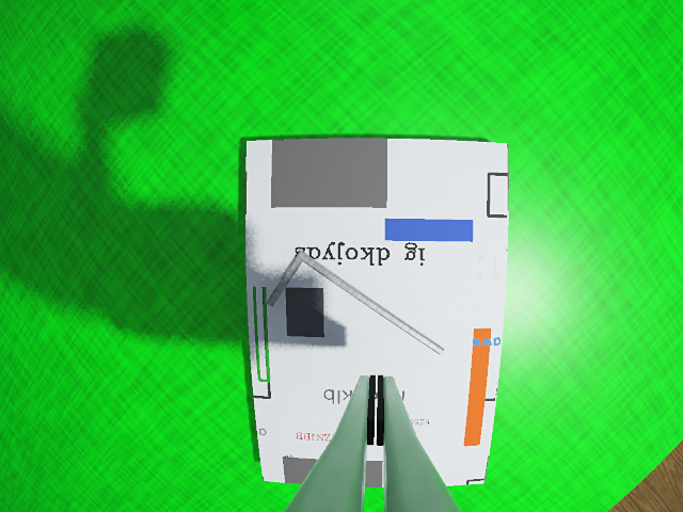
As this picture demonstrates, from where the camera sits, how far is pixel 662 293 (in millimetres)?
189

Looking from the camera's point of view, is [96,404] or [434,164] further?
[96,404]

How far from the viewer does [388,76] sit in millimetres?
192

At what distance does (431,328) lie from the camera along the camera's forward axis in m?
0.185

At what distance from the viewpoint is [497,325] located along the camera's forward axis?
7.16 inches

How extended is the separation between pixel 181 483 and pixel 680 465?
1.653 metres

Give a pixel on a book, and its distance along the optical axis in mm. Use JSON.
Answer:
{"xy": [400, 257], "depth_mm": 183}

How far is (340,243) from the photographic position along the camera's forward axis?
185 millimetres

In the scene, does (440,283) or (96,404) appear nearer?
(440,283)

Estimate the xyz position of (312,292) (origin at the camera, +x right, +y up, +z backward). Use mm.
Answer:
(-14, -17, -188)

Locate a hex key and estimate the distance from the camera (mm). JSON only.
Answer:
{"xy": [351, 291], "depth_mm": 183}

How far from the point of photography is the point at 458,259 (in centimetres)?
18.1

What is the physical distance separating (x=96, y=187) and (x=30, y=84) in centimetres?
10.6

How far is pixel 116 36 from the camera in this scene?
203mm

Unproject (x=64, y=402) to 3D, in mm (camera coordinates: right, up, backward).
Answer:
(-196, -101, -230)

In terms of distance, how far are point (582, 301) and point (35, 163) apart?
0.345 metres

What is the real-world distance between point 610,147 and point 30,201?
35.7cm

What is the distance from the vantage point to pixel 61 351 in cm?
22.6
